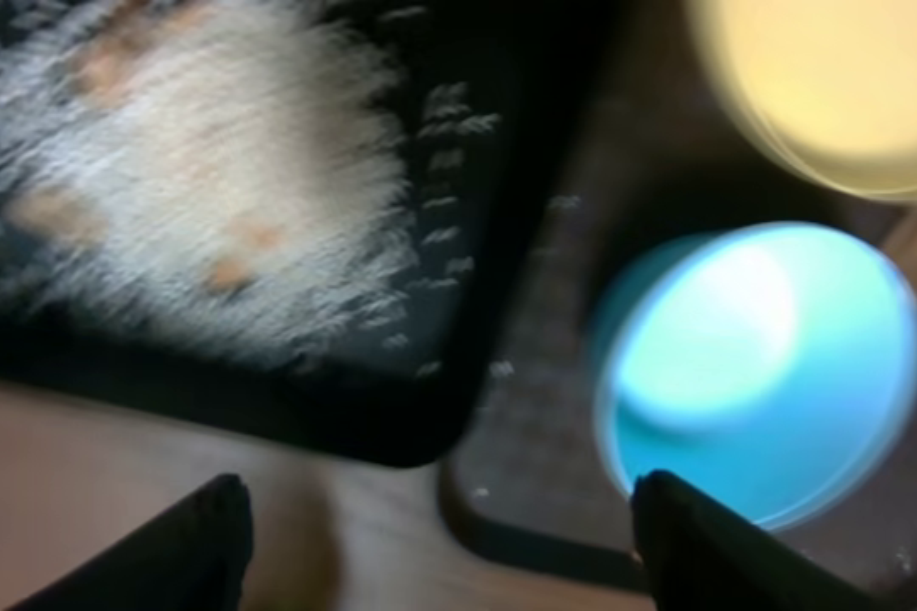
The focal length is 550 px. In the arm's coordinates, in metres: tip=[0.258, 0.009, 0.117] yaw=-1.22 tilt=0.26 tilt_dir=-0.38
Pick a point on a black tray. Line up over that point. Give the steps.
Black tray: pixel (372, 404)
Going straight down, the gripper lands at: (381, 308)
Error right in the picture ~ -0.005 m
Error up in the picture ~ -0.039 m
Picture right, in the arm's axes = (cos(yaw), sin(yaw)) = (cos(-1.22), sin(-1.22)) = (0.344, -0.939)
Picture up, in the arm's axes = (-sin(yaw), cos(yaw)) = (0.939, 0.344)
Move = error right * picture right + error up * picture up = -0.005 * (0.344, -0.939) + (-0.039) * (0.939, 0.344) = (-0.038, -0.009) m
New position = tip + move = (0.258, 0.009) + (-0.038, -0.009) = (0.220, 0.000) m
Length of the move = sqrt((-0.038)**2 + (-0.009)**2) = 0.039 m
Already lined up (within 0.02 m)? 0.039 >= 0.02, so no
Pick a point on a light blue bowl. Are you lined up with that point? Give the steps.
Light blue bowl: pixel (758, 347)
Going straight down, the gripper lands at: (381, 308)
Error right in the picture ~ 0.164 m
Error up in the picture ~ -0.022 m
Picture right, in the arm's axes = (cos(yaw), sin(yaw)) = (cos(-1.22), sin(-1.22)) = (0.344, -0.939)
Picture up, in the arm's axes = (-sin(yaw), cos(yaw)) = (0.939, 0.344)
Move = error right * picture right + error up * picture up = 0.164 * (0.344, -0.939) + (-0.022) * (0.939, 0.344) = (0.036, -0.162) m
New position = tip + move = (0.258, 0.009) + (0.036, -0.162) = (0.294, -0.153) m
Length of the move = sqrt(0.036**2 + (-0.162)**2) = 0.166 m
Lined up (within 0.02 m)? 0.166 >= 0.02, so no
